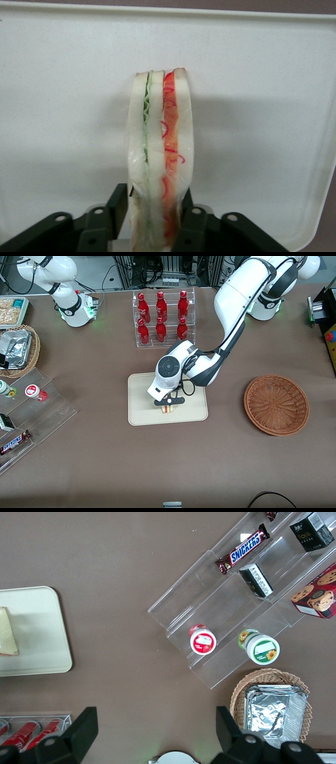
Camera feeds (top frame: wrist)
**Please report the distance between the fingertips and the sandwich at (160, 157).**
It measures 4.7 centimetres.

